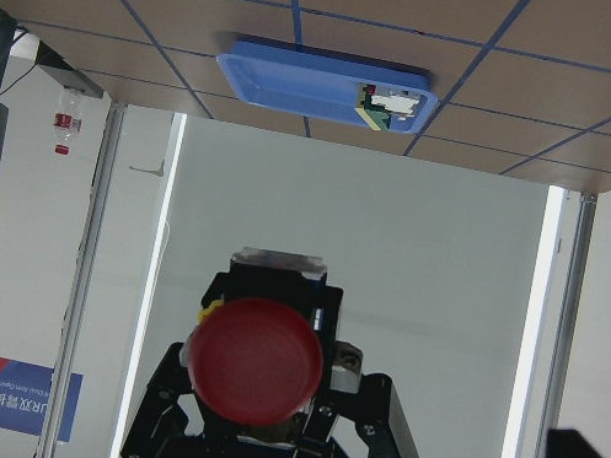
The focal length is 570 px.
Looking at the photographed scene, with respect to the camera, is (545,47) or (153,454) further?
(545,47)

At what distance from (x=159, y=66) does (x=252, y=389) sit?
3.307 ft

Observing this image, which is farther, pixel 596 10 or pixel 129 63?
pixel 129 63

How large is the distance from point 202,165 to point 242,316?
2482 millimetres

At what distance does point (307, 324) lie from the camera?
0.165m

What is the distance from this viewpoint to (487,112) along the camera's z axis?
3.104 ft

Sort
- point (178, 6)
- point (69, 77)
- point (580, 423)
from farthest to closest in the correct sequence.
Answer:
point (580, 423) → point (69, 77) → point (178, 6)

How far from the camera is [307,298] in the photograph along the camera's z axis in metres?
0.206

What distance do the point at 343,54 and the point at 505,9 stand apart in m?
0.272

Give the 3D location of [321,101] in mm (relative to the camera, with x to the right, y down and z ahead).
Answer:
(30, -238, 1069)

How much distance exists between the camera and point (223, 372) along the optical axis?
160 millimetres

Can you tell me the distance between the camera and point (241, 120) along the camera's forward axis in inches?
54.80

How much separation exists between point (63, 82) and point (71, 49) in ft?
1.163

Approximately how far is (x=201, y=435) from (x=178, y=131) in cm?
243.4

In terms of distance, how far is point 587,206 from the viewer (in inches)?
54.45

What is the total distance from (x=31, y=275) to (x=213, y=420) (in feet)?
8.767

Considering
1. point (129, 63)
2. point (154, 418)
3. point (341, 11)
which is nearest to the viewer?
point (154, 418)

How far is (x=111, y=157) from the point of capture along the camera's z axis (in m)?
1.418

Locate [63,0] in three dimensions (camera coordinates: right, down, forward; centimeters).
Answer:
(-34.5, -32.6, 83.2)

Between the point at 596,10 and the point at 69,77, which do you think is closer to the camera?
the point at 596,10

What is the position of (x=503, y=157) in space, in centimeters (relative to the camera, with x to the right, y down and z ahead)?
(42.8, -15.4, 122.4)

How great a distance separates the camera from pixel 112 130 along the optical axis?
141.5cm

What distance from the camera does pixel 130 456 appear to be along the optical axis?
264 millimetres
